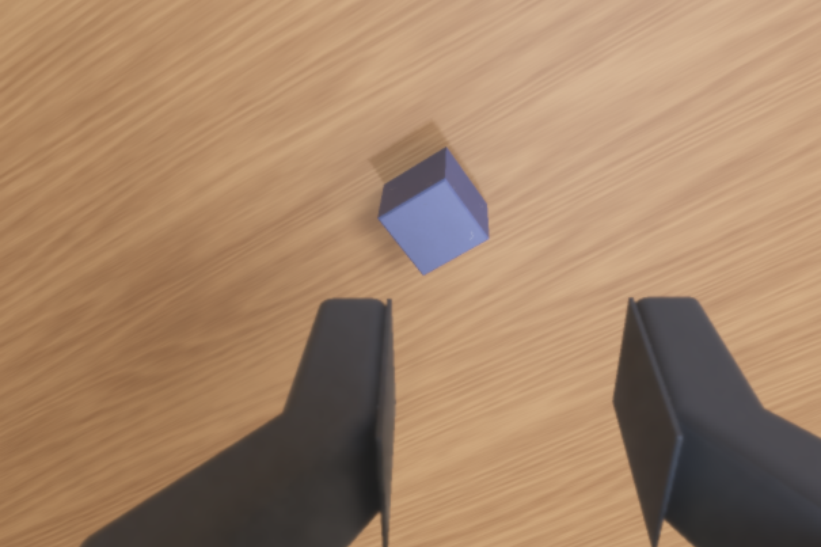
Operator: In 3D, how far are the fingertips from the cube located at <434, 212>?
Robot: approximately 12.3 centimeters
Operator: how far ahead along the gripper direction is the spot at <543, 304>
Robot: approximately 13.5 centimeters
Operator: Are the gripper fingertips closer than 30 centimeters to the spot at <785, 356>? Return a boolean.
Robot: true
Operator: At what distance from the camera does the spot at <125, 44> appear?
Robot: approximately 23.3 centimeters
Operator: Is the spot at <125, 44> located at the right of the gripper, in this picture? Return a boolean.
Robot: false
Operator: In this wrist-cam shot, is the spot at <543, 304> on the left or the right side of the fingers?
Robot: right
